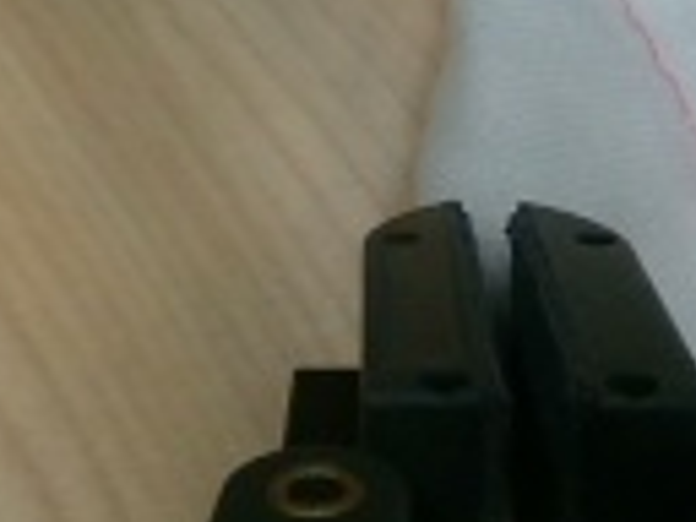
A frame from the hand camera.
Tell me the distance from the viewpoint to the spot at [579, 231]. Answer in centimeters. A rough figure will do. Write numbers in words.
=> Ten centimetres
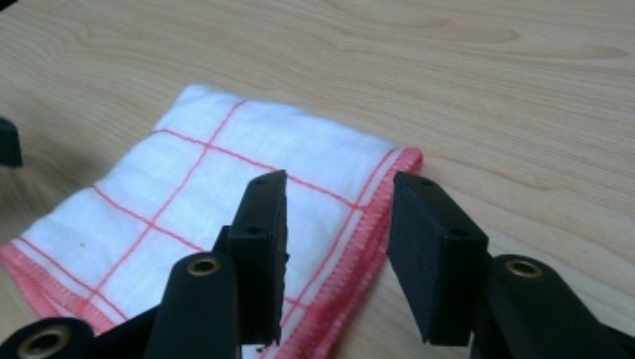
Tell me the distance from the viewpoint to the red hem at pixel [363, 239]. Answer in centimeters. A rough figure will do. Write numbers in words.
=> Fifteen centimetres
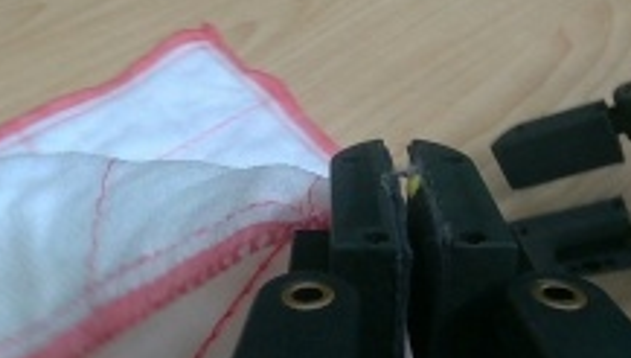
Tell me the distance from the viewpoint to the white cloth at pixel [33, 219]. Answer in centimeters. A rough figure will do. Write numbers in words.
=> Seventeen centimetres
